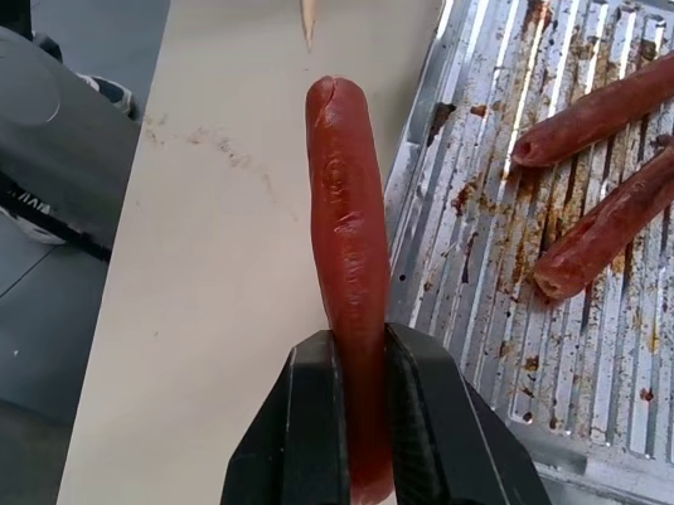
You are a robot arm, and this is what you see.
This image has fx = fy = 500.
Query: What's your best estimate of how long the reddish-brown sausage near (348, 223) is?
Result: 8.3 centimetres
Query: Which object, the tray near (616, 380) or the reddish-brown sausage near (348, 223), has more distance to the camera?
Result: The tray
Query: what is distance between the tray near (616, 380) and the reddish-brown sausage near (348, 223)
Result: 12.8 centimetres
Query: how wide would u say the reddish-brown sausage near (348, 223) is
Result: 1.2 centimetres
